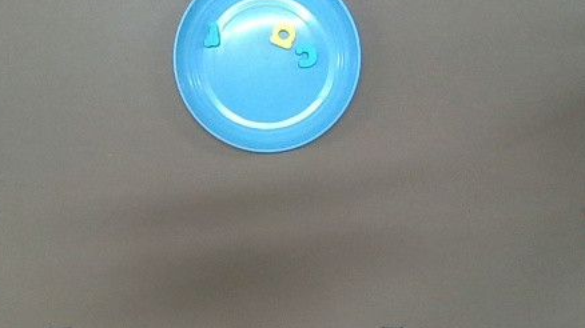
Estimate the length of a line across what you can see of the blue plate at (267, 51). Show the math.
Physical span ≈ 19.7 cm
Edge pixels: (174, 58), (359, 58)
Span in the image = 359 - 174 = 185 px
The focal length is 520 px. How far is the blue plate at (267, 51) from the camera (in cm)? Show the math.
Depth = focal length × physical span / span in the image = 520 × 19.7 / 185 = 55.4 cm
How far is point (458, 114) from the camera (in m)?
0.586
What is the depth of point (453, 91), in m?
0.582
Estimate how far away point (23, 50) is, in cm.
56.2
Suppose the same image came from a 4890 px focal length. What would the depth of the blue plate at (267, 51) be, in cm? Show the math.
Depth = focal length × physical span / span in the image = 4890 × 19.7 / 185 = 520.7 cm
